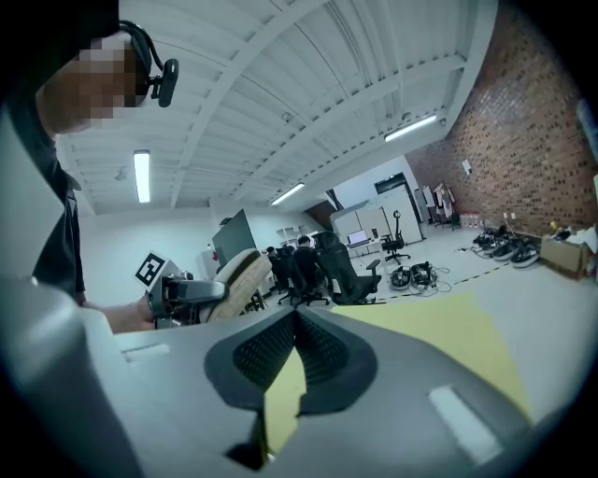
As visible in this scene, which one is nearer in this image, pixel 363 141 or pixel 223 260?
pixel 223 260

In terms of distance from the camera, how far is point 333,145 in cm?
276.8

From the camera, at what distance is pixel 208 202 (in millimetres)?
3196

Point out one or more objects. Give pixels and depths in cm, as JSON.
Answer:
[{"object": "case", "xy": [237, 278], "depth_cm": 19.0}]

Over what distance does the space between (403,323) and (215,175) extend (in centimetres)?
328.6

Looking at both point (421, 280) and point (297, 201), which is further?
point (297, 201)

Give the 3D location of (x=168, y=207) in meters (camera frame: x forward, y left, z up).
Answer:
(2.451, 2.873, 0.661)

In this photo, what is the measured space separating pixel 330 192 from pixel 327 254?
3.812m

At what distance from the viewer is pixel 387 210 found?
158.07 inches

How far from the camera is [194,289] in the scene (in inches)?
6.12

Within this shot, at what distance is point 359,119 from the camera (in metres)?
2.065

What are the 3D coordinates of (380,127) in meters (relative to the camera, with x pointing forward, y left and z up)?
(2.357, -1.816, 2.415)

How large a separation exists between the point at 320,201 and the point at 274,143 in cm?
265.3

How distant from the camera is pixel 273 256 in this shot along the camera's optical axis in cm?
260.6

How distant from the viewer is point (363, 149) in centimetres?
295.9

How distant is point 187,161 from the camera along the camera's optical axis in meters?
1.582

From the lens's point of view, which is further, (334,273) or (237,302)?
(334,273)

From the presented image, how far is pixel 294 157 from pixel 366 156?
2001 millimetres
